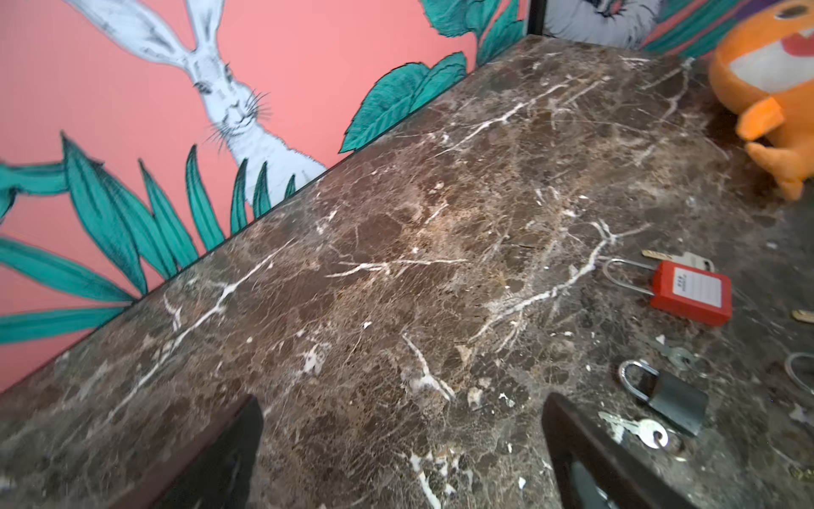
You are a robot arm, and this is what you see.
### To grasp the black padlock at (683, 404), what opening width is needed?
Around 2.9 centimetres.

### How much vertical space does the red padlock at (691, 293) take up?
Around 2.1 centimetres.

